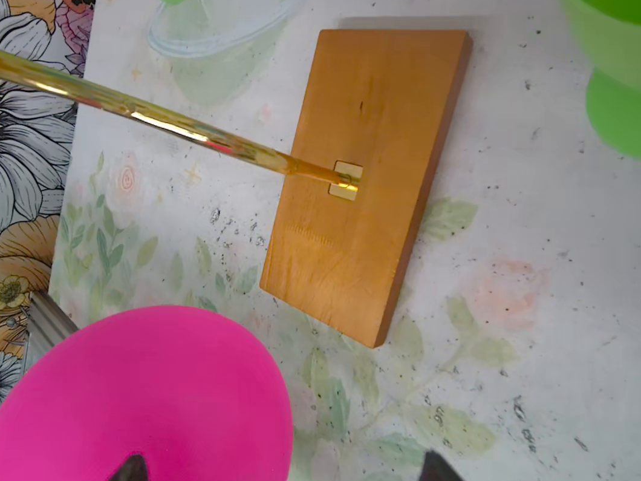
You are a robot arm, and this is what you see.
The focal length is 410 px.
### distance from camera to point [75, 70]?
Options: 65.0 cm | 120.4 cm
65.0 cm

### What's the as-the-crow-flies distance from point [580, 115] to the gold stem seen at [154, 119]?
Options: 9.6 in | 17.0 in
9.6 in

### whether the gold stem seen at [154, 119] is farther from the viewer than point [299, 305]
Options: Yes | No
No

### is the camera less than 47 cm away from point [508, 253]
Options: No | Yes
Yes

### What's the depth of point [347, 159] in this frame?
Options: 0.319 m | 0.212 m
0.319 m

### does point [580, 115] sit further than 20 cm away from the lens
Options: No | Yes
Yes

